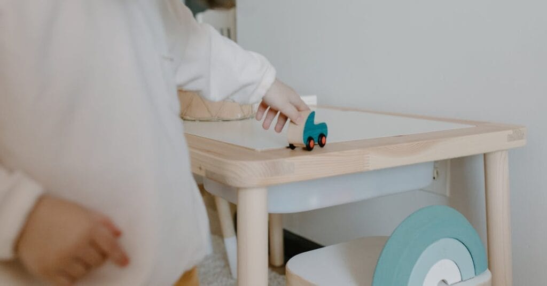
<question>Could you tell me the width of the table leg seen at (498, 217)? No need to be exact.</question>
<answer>~4 centimeters</answer>
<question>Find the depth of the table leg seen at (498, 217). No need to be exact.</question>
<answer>~152 centimeters</answer>
